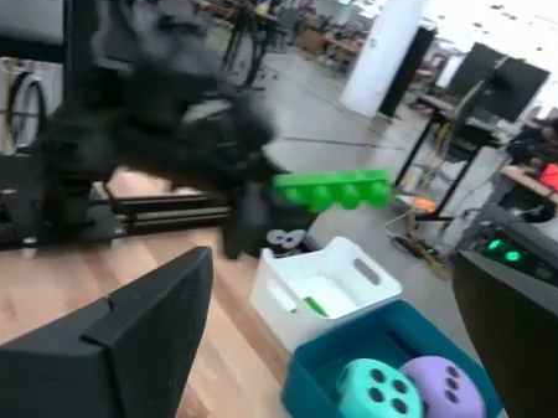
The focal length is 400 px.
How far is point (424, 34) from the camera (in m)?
5.694
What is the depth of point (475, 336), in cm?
9.5
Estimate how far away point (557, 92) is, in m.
4.888
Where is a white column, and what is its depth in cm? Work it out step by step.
Pixel: (397, 22)
Edges: (370, 30), (407, 47)
Size in pixels = √((407 - 370)² + (47 - 30)²) = 41 px
Real size ≈ 56.6 cm
Distance = focal length × real size / size in pixels = 400 × 56.6 / 41 = 552.2 cm
